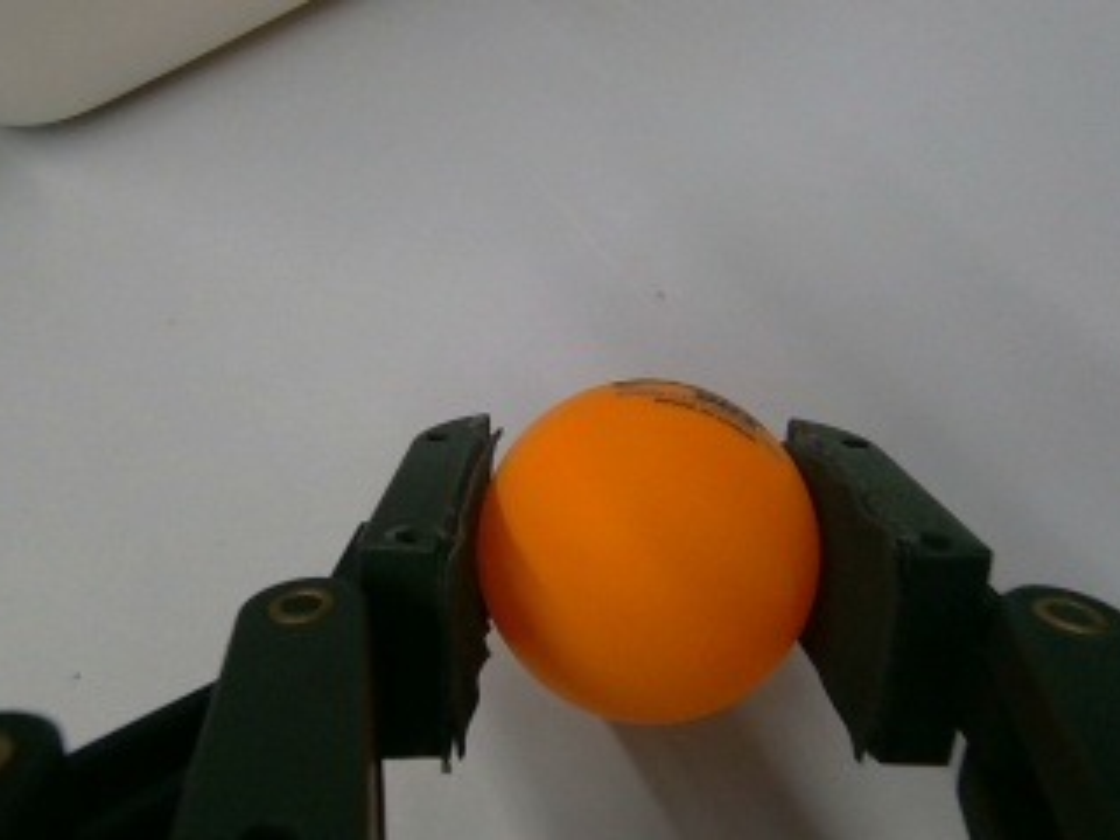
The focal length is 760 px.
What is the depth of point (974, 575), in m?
0.07
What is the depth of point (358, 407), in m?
0.15
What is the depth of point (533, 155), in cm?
17.4
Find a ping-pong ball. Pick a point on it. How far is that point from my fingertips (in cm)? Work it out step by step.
Where the fingertips would meet: at (622, 463), depth ≈ 11.2 cm
Ping-pong ball: at (649, 551), depth ≈ 6.4 cm
Forward = object depth - fingertip depth = 6.4 - 11.2 = -4.8 cm
Right of the fingertips ≈ -0.2 cm
Down from the fingertips ≈ 0.5 cm
Total distance = sqrt(forward^2 + right^2 + down^2) = sqrt((-4.8)^2 + (-0.2)^2 + 0.5^2) = 4.8 cm
